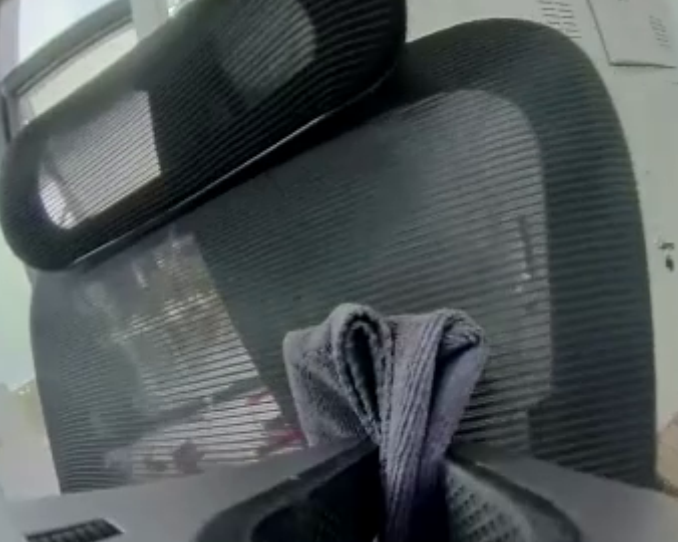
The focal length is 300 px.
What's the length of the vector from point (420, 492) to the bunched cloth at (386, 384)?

About 4 cm, straight-line.

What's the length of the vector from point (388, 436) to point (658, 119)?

About 67 cm, straight-line.

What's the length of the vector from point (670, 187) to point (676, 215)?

About 6 cm, straight-line.

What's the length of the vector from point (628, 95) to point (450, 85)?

About 45 cm, straight-line.

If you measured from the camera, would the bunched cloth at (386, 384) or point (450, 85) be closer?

The bunched cloth at (386, 384), I think.

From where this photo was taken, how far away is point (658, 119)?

Looks like 33 cm.

